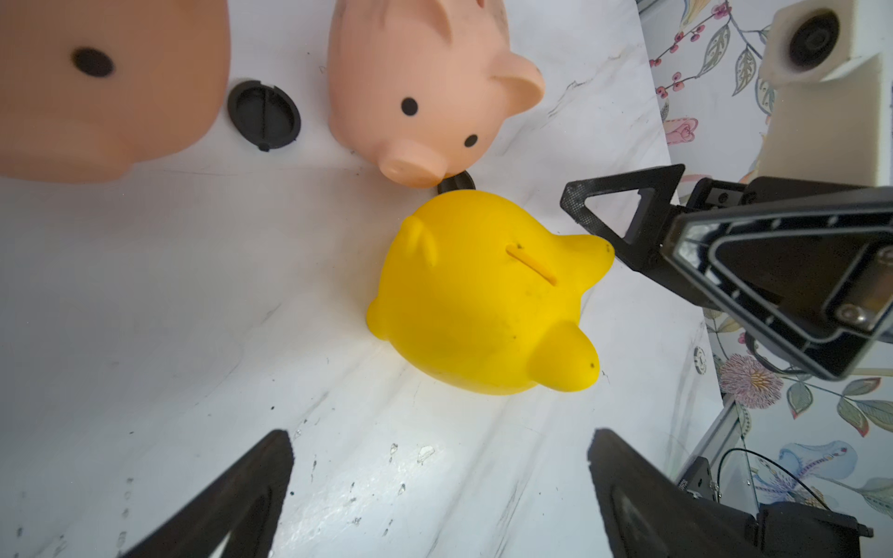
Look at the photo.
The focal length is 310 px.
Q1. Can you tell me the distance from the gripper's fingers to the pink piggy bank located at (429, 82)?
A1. About 13.5 cm.

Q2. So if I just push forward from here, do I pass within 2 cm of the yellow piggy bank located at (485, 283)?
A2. No.

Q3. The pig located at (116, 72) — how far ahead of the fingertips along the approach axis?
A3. About 3.6 cm.

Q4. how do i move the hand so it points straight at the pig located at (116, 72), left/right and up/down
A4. Left 8.9 cm, then up 9.5 cm.

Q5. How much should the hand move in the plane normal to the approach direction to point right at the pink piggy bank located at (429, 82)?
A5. Left 0.6 cm, then up 9.6 cm.

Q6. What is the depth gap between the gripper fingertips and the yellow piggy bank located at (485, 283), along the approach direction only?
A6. About 4.7 cm.

